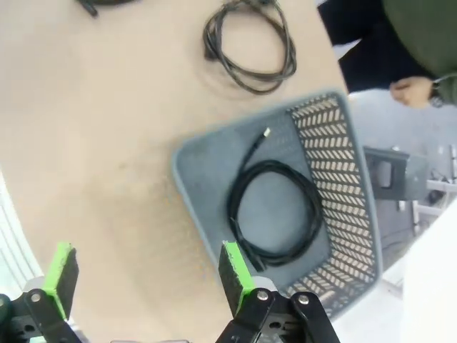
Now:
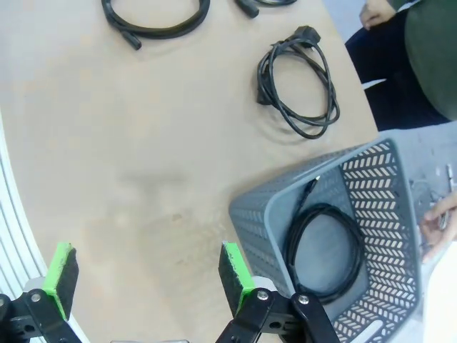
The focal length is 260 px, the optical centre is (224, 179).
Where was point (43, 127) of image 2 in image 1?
[28, 111]
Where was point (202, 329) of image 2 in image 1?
[165, 274]
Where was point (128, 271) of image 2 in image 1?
[101, 224]
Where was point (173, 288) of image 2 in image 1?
[139, 237]
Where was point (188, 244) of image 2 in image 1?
[149, 199]
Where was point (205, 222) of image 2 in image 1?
[162, 179]
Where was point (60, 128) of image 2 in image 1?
[41, 110]
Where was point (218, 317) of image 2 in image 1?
[177, 263]
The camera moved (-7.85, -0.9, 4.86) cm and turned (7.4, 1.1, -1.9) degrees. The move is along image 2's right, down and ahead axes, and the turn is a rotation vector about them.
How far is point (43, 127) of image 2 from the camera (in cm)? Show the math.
Same point in image 1: (28, 111)
Lens distortion: too large to triangulate
Depth by eye ≈ 28.1 cm
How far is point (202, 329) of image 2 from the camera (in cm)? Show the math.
Same point in image 1: (165, 274)
Lens distortion: too large to triangulate
Depth by eye ≈ 32.4 cm
